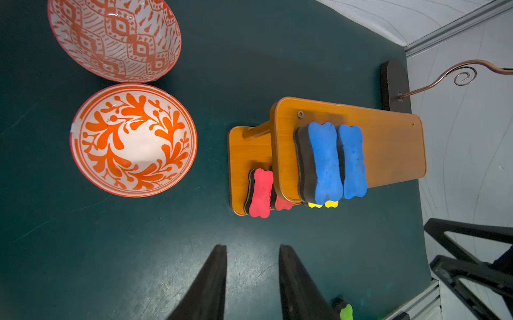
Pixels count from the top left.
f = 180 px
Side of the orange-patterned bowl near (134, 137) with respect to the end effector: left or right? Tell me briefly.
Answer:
Should be left.
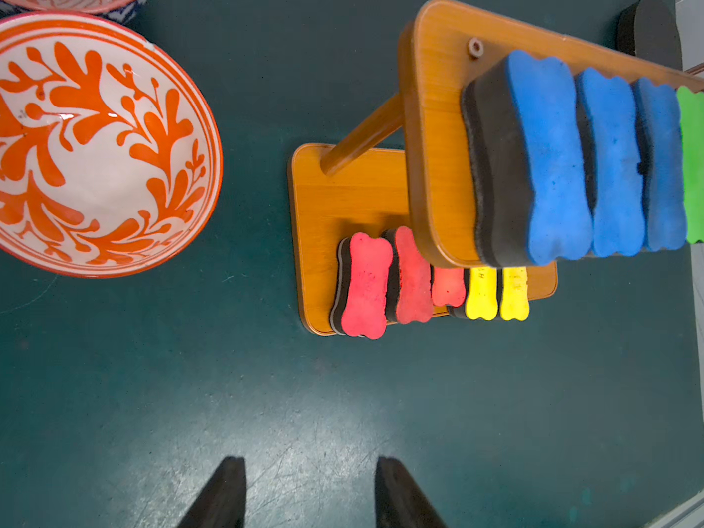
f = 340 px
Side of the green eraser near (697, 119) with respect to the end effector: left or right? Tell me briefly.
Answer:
Should be right.
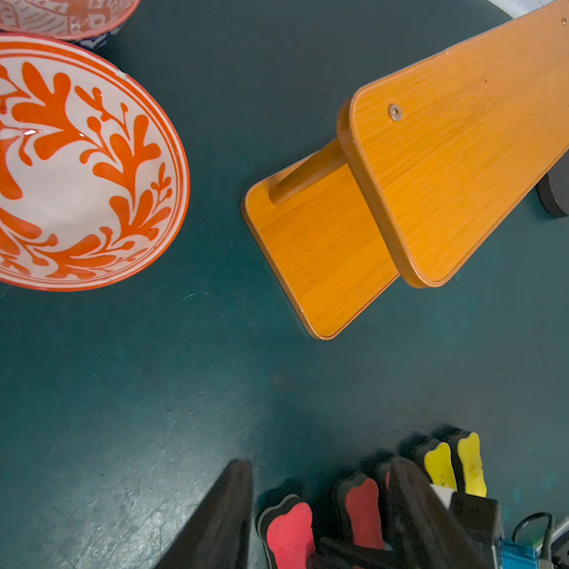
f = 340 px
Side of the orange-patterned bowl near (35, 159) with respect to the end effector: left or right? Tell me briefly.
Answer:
Should be left.
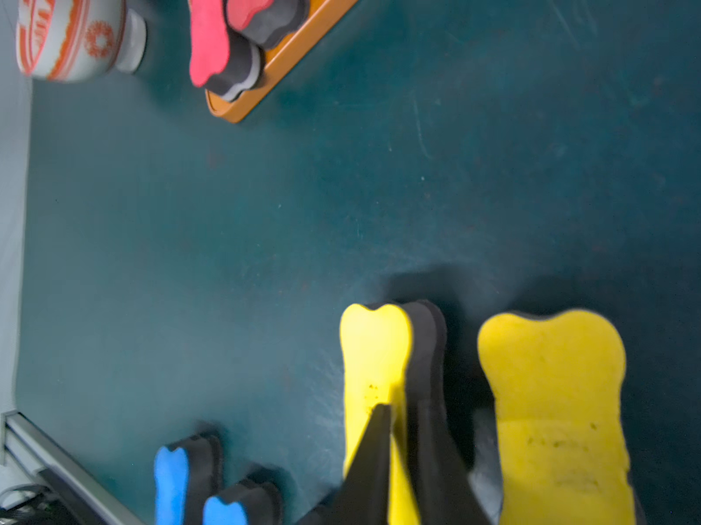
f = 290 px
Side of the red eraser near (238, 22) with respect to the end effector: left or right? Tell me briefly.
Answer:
Should be left.
